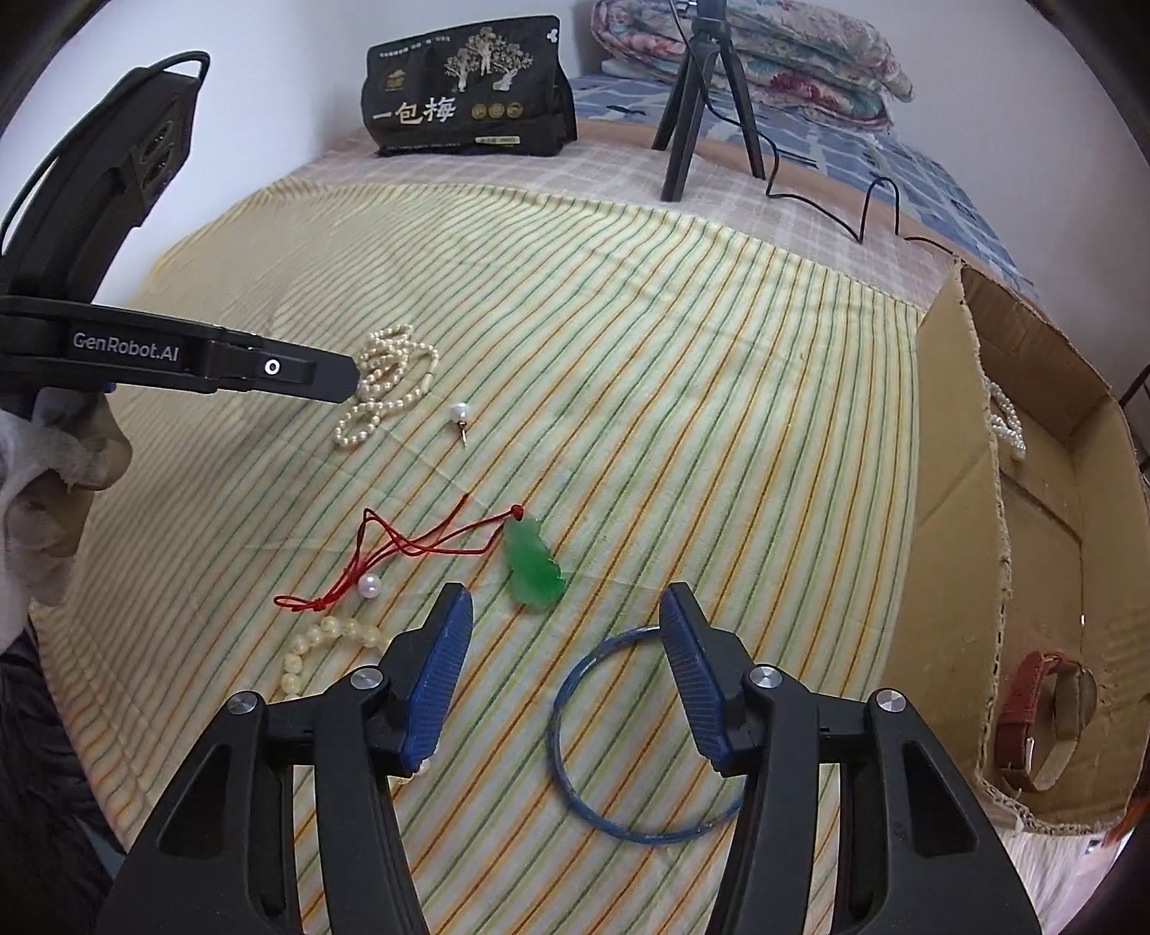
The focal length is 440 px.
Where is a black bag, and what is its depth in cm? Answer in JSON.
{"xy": [497, 111], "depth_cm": 30.3}
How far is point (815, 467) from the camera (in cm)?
15.2
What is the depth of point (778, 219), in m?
0.263
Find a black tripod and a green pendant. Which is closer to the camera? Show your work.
Black tripod: pixel (681, 111), depth ≈ 24.3 cm
Green pendant: pixel (537, 579), depth ≈ 13.5 cm
Depths: 13.5 < 24.3
Answer: green pendant
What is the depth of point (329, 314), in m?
0.211
